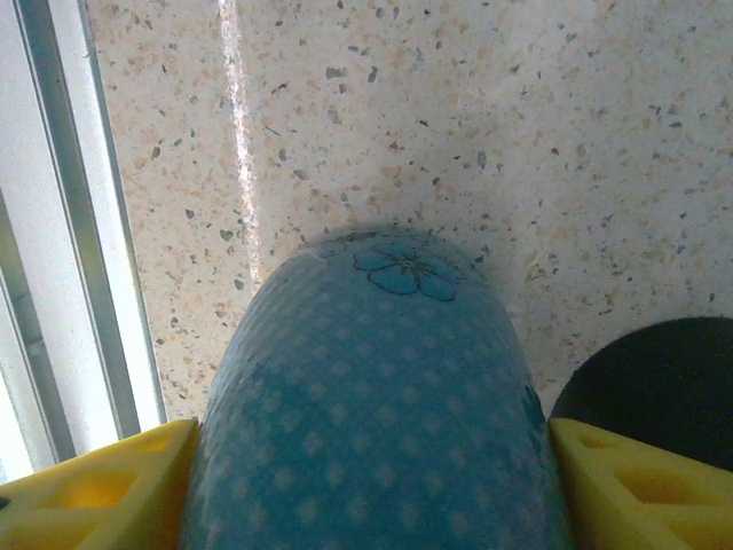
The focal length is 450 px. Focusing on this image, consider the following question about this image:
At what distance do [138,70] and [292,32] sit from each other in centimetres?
4.6

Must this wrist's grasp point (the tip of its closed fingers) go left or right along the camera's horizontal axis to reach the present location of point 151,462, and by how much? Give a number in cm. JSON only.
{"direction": "left", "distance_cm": 3.7}

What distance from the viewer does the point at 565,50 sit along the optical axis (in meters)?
0.116

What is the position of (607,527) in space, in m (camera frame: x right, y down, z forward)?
(0.037, 0.038, 0.068)

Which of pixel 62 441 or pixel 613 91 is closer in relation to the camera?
pixel 613 91

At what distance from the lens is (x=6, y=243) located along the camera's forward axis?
0.146m

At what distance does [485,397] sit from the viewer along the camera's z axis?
77 mm

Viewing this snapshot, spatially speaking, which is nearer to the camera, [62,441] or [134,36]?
[134,36]

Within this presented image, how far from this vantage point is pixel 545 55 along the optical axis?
0.382 feet

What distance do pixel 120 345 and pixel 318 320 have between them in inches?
4.19

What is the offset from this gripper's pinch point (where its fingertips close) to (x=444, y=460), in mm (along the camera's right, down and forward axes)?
(10, -9, -29)

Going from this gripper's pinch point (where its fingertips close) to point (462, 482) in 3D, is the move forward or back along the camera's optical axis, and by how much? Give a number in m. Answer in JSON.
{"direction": "back", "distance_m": 0.030}

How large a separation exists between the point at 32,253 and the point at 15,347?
0.039 meters

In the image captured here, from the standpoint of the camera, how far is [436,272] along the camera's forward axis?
10.5cm

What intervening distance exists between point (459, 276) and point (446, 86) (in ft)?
0.171

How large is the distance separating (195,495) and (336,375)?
1.13 inches

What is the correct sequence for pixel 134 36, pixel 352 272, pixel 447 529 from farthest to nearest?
pixel 134 36
pixel 352 272
pixel 447 529

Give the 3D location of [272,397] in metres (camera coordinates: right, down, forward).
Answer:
(-0.015, 0.019, 0.071)

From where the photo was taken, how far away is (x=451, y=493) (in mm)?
61

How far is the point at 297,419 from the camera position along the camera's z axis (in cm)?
6.7

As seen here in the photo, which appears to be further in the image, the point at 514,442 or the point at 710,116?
the point at 710,116

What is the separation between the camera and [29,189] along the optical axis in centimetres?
13.9

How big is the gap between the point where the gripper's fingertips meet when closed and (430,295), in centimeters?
3.4

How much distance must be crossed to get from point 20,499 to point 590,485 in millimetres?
85

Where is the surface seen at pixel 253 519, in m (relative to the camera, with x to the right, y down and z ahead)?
(-0.015, 0.031, 0.058)

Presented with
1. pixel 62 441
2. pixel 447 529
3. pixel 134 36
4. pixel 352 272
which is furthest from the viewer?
pixel 62 441

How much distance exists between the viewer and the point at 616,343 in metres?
0.137
